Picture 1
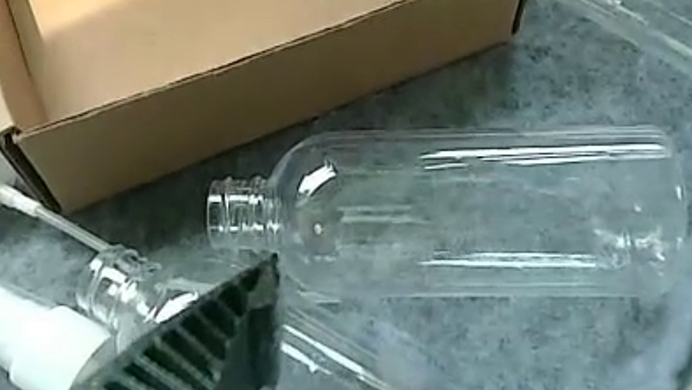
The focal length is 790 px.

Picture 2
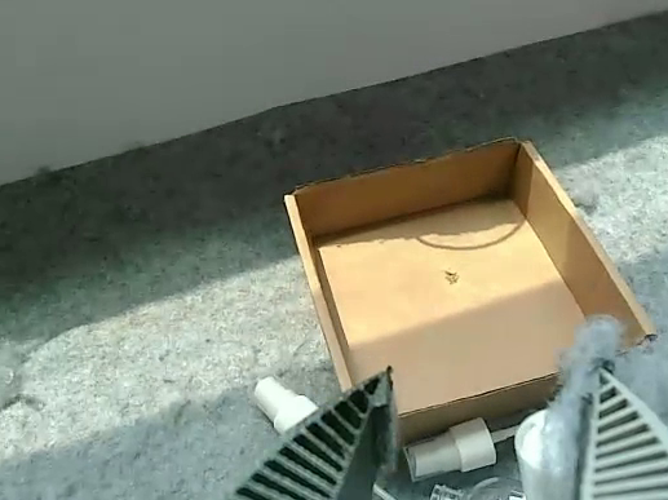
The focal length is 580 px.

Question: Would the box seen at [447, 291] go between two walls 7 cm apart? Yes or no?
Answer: No

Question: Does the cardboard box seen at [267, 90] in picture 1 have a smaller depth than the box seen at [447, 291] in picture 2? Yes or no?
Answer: Yes

